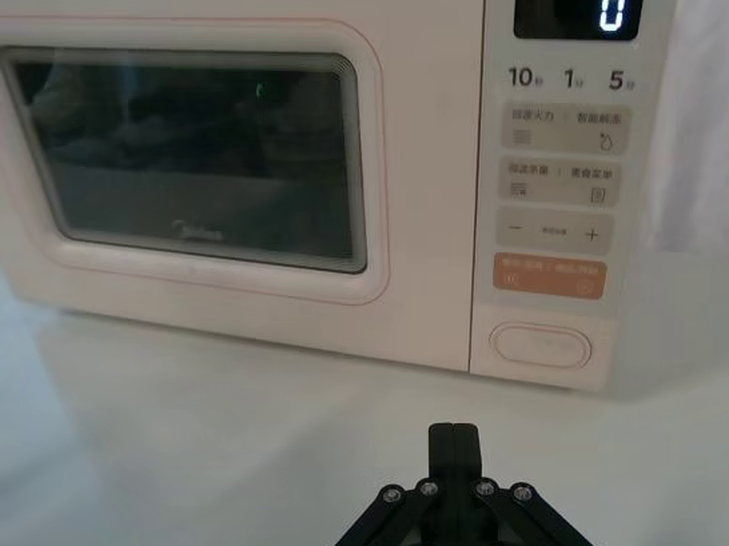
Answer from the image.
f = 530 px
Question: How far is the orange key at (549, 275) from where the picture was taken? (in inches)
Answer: The camera is 11.0 inches from the orange key at (549, 275).

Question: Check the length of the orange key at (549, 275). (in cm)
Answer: It comes to about 5.7 centimeters.

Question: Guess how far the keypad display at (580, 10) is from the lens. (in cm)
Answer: Maybe 22.0 centimeters.

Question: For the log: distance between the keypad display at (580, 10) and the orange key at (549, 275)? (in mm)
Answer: They're about 128 millimeters apart.

